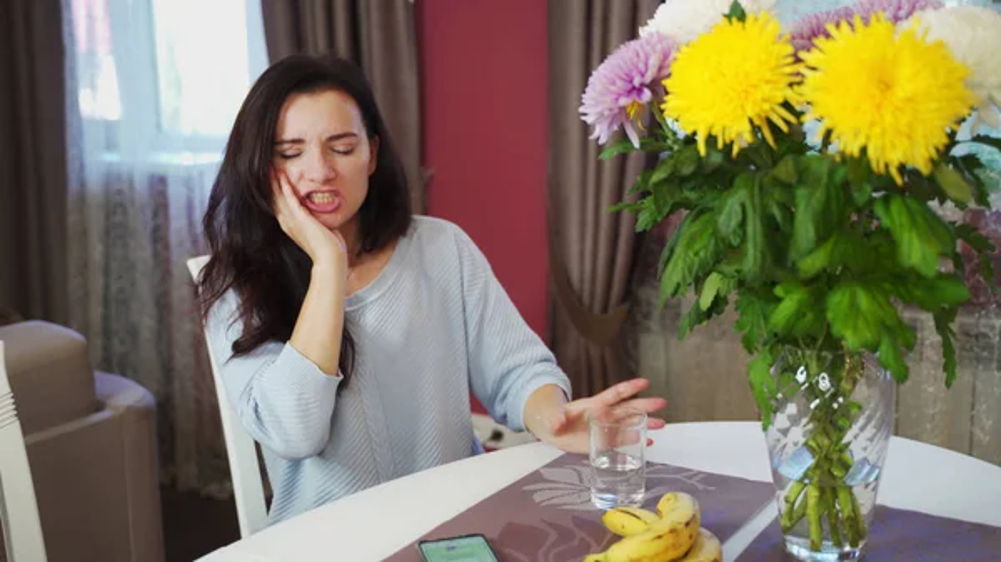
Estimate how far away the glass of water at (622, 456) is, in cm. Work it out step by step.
Edges: (622, 418), (622, 506)
Real size ≈ 11.0 cm
Apparent size = 506 - 418 = 88 px
Focal length ≈ 1050 px
Depth = focal length × real size / apparent size = 1050 × 11.0 / 88 = 131.2 cm
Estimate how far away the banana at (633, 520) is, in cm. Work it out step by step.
Edges: (601, 519), (659, 519)
Real size ≈ 6.4 cm
Apparent size = 659 - 601 = 58 px
Depth = focal length × real size / apparent size = 1050 × 6.4 / 58 = 115.9 cm
